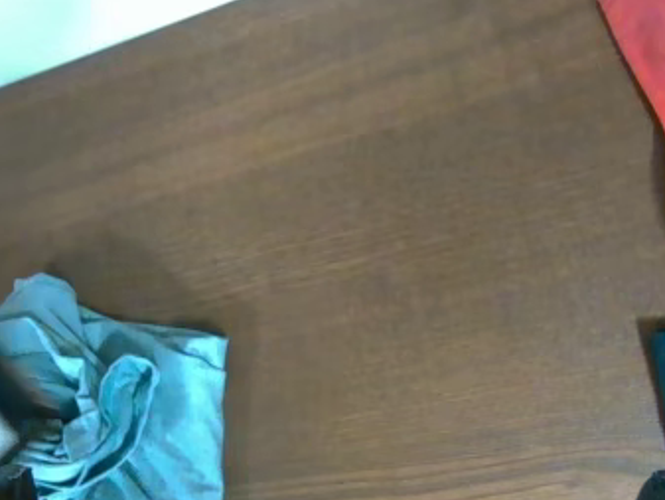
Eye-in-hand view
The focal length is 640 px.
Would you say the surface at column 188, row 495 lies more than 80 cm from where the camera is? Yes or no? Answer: No
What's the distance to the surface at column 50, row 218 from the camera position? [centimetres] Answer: About 55.4 cm
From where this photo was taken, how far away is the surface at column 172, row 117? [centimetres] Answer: About 53.7 cm
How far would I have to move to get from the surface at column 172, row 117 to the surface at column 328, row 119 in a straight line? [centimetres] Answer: About 13.6 cm
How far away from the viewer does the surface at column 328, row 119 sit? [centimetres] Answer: About 49.7 cm
